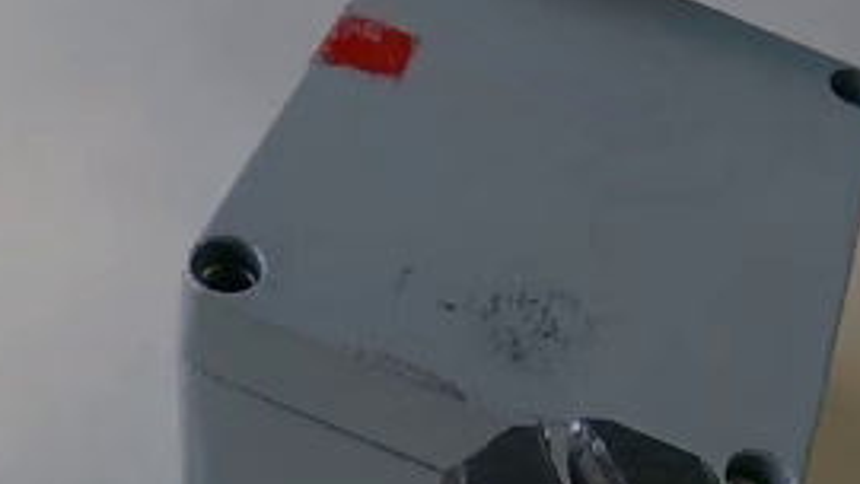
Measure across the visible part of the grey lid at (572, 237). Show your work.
Real size ≈ 6.9 cm
Opposite edges: (275, 121), (830, 338)
Size in pixels = √((830 - 275)² + (338 - 121)²) = 596 px
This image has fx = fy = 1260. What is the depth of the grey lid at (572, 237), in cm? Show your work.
Distance from the camera = focal length · real size / size in pixels = 1260 · 6.9 / 596 = 14.6 cm
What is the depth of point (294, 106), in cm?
15.0
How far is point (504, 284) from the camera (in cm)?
14.1
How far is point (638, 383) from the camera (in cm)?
13.0
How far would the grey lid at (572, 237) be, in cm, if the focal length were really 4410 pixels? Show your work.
Distance from the camera = focal length · real size / size in pixels = 4410 · 6.9 / 596 = 51.1 cm
